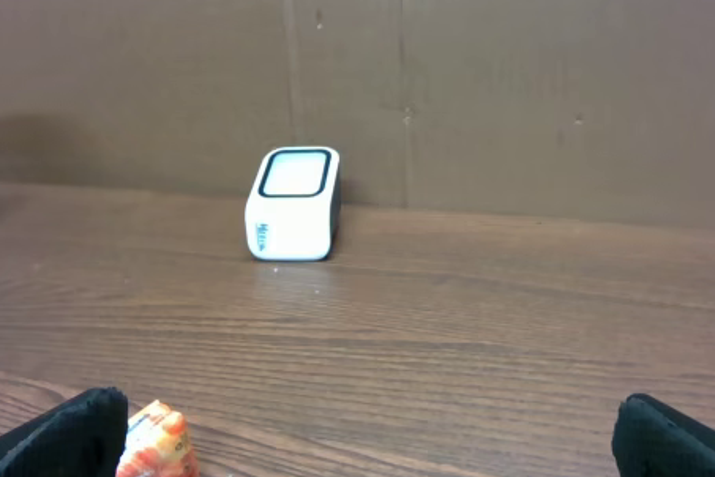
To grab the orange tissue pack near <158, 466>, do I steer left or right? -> left
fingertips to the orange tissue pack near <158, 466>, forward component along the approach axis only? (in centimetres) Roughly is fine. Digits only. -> 12
